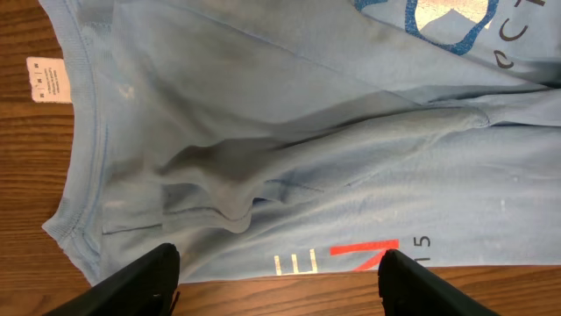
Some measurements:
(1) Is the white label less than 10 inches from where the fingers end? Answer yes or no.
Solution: yes
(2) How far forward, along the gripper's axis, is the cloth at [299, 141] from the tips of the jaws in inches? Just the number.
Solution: 4.1
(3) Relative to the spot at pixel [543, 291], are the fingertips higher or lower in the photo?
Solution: higher
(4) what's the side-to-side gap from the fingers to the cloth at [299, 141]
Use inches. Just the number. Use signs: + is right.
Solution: 0.5
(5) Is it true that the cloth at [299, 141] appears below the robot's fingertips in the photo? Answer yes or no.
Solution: no
